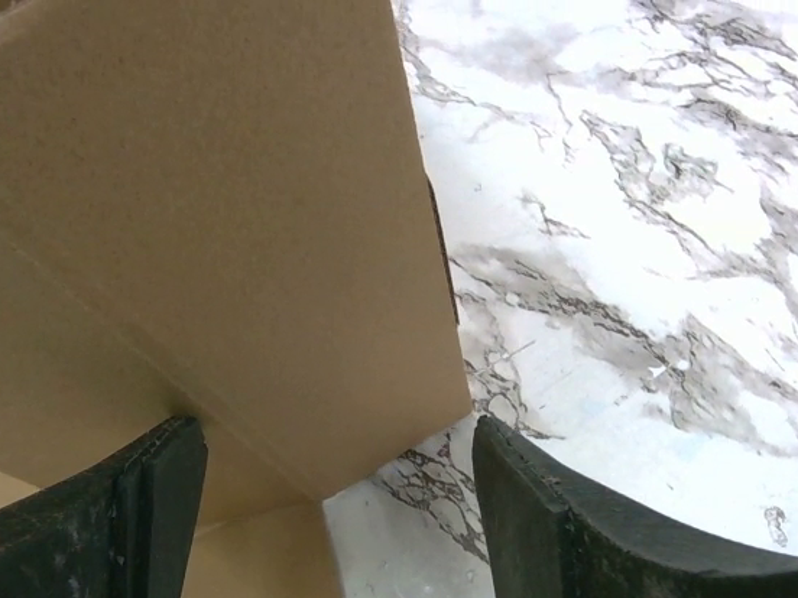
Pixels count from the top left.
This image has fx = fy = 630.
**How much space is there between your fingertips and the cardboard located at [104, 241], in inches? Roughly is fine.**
3 in

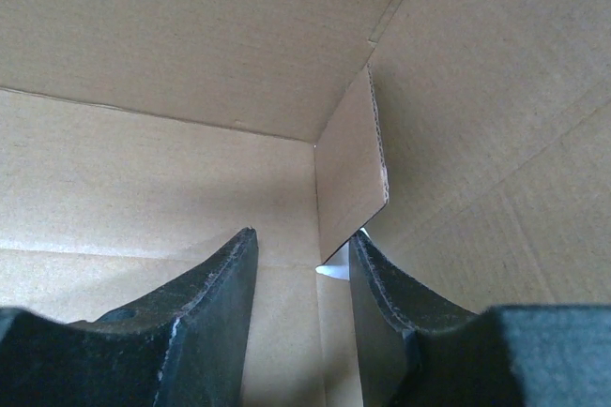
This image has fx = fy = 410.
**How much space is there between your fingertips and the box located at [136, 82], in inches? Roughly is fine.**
3 in

